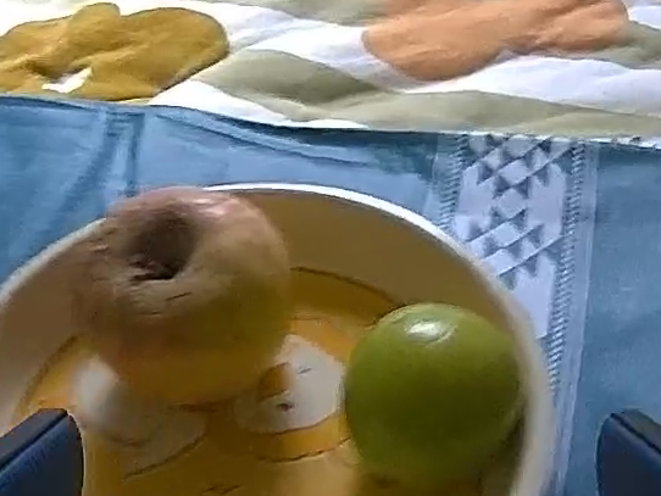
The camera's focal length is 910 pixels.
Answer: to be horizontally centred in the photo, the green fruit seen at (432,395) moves left.
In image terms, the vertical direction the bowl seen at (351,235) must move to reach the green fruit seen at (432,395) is down.
